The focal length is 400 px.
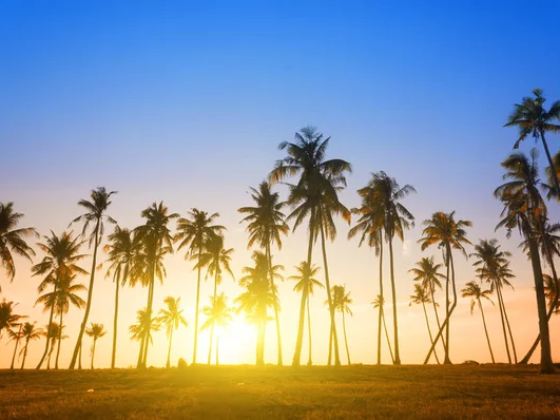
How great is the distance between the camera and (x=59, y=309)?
56.5 metres

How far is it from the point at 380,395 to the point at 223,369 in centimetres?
1515

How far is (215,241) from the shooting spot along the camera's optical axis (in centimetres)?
4753

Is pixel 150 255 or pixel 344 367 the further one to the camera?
pixel 150 255

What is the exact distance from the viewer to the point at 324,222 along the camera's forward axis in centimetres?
3421

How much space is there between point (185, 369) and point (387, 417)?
17.5 m

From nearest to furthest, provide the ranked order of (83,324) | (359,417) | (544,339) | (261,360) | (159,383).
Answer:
(359,417)
(159,383)
(544,339)
(83,324)
(261,360)

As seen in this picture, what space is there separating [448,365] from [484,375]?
11.2m

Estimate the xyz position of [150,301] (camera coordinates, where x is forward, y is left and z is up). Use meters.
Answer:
(45.26, 14.40, -10.14)

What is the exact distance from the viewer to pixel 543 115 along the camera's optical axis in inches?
1185

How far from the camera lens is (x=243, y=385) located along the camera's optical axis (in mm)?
20477

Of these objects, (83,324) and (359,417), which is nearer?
(359,417)

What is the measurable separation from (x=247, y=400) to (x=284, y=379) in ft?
26.7

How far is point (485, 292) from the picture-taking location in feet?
210

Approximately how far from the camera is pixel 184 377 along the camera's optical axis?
81.1 ft

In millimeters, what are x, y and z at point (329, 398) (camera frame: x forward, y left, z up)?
(16322, -2003, -7607)

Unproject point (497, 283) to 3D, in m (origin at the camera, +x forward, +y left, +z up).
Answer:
(57.59, -31.21, -10.54)

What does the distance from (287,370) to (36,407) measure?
17083 mm

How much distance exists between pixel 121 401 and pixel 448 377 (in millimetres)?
18386

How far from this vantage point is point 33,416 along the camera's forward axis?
1352 cm

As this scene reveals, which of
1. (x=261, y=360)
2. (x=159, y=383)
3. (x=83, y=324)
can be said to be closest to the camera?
(x=159, y=383)

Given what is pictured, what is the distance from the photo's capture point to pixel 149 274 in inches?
1840

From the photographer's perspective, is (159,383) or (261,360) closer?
(159,383)
